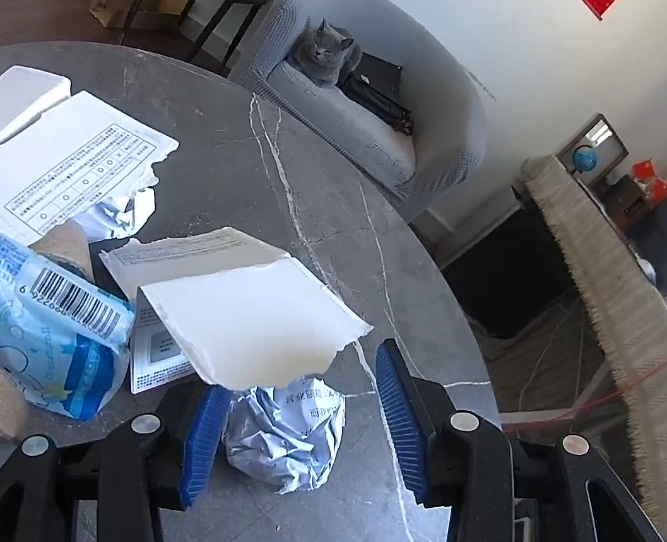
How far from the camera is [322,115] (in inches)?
37.89

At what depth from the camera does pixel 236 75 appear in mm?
953

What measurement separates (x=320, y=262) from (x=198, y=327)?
0.153m

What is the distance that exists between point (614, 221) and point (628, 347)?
3.123 ft

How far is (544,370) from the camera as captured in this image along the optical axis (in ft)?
4.361

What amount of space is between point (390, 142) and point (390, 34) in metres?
0.526

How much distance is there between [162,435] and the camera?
2.88 inches

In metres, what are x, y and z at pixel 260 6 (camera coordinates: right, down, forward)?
(-0.271, -1.034, 1.243)

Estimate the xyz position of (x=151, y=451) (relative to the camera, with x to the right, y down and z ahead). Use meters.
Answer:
(-0.037, 0.039, 0.069)

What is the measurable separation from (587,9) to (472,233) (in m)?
1.099

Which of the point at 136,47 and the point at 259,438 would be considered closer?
the point at 259,438

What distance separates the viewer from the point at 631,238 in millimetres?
1300

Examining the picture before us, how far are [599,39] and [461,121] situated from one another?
0.882m

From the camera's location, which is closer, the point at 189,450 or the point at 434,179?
the point at 189,450

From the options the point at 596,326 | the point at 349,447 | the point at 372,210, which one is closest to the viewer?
the point at 349,447

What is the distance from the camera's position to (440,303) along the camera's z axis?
33.3cm

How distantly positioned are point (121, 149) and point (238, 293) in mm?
70

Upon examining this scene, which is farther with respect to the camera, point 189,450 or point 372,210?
point 372,210

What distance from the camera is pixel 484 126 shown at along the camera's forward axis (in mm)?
1076

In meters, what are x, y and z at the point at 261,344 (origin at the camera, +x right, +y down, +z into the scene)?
(-0.021, 0.022, 0.113)

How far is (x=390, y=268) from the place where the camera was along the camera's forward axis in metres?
0.310

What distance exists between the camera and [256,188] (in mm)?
255

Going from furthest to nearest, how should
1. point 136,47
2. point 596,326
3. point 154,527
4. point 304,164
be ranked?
point 136,47, point 596,326, point 304,164, point 154,527
